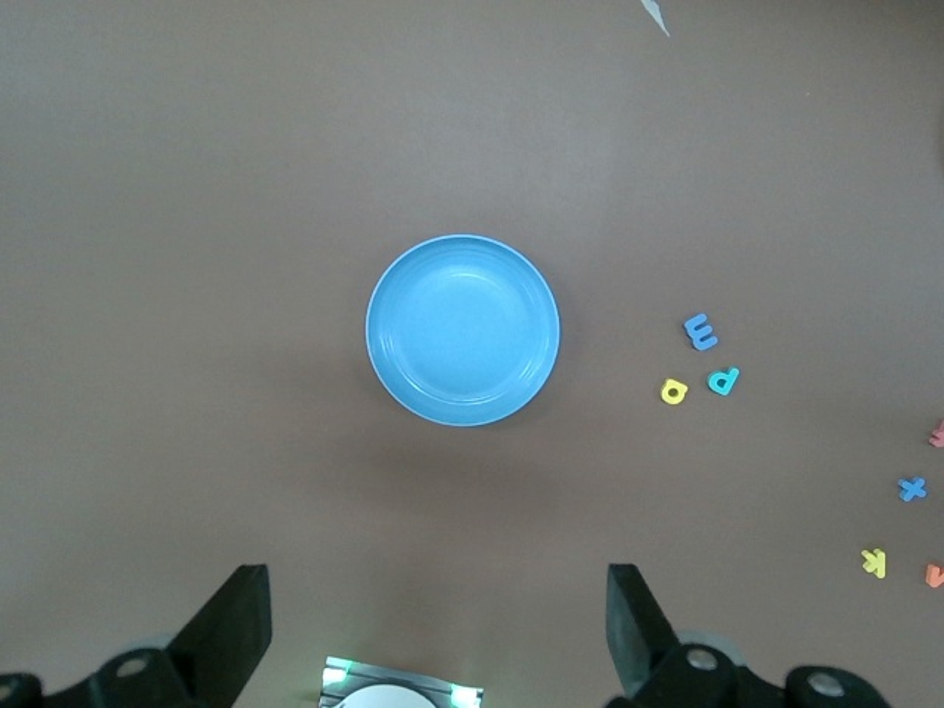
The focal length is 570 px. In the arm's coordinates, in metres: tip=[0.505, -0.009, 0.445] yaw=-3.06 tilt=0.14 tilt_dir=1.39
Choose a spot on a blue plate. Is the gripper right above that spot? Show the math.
Blue plate: pixel (463, 331)
Spot straight below the gripper: (482, 324)
Offset right in the image ≈ -0.019 m
Offset up in the image ≈ -0.008 m
Image right, in the arm's axes = (cos(yaw), sin(yaw)) = (cos(-3.06), sin(-3.06)) = (-0.997, -0.082)
Image up, in the arm's axes = (-sin(yaw), cos(yaw)) = (0.082, -0.997)
Move = offset right × image right + offset up × image up = -0.019 × (-0.997, -0.082) + (-0.008) × (0.082, -0.997) = (0.018, 0.010) m
Target = tip + move = (0.505, -0.009) + (0.018, 0.010) = (0.523, 0.001) m
Length of the move = √(0.018² + 0.010²) = 0.021 m
Lined up (within 0.02 m)? 0.021 ≥ 0.02, so no
